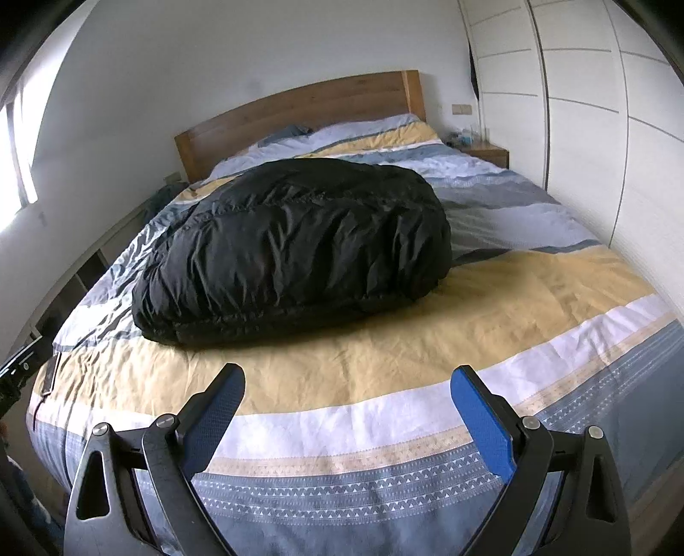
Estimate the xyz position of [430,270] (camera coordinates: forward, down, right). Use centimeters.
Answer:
(29.7, -2.4, 9.5)

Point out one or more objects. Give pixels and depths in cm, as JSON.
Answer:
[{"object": "nightstand", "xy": [487, 153], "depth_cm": 143.9}]

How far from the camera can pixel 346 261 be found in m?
0.286

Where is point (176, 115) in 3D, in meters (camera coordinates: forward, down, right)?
(1.377, -1.353, -1.324)

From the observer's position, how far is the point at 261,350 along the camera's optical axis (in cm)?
32.0

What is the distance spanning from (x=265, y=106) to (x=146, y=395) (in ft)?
6.167

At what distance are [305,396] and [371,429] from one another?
0.078 m

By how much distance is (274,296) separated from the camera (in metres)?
0.286

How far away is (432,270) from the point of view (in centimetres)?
29.9

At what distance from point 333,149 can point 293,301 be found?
1.345 m

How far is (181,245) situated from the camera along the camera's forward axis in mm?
311

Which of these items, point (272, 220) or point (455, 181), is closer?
point (272, 220)

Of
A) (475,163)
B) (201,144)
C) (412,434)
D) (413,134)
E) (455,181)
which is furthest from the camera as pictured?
(201,144)

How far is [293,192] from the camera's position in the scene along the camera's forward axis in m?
0.359

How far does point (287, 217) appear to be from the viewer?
0.315 metres

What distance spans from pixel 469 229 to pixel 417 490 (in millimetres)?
449

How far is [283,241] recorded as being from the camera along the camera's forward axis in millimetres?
291

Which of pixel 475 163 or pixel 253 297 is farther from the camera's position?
pixel 475 163
